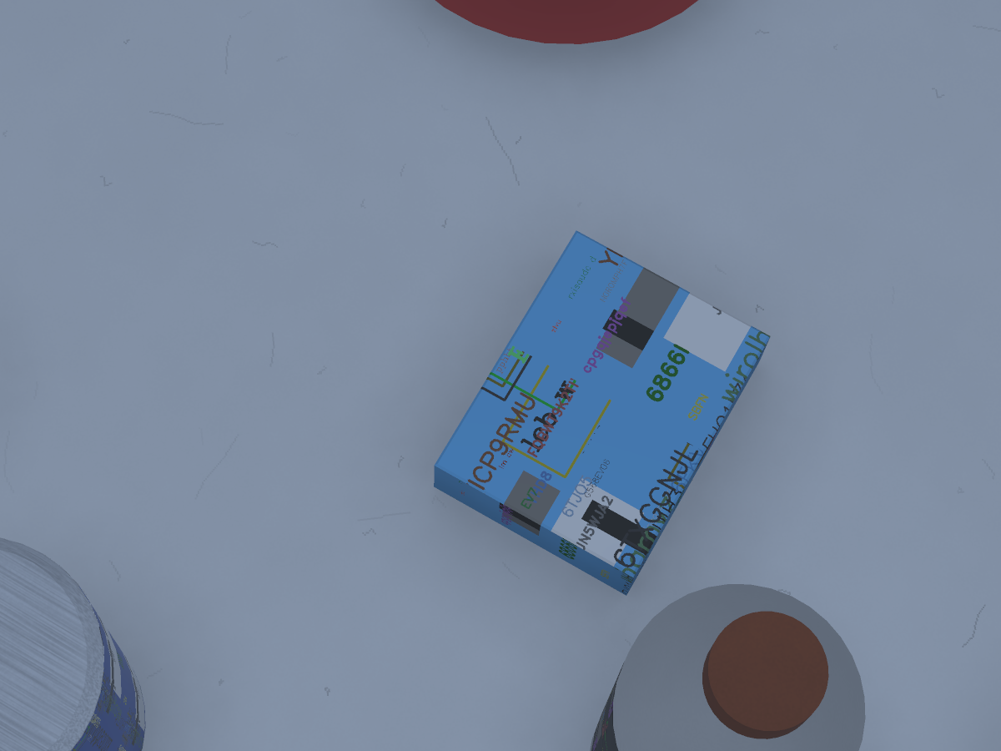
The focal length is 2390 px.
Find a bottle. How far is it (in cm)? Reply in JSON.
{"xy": [735, 679], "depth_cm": 59.0}
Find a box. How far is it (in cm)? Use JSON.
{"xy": [600, 411], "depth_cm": 76.2}
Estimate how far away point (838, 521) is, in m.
0.78
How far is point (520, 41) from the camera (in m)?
0.83
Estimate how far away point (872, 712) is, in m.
0.76
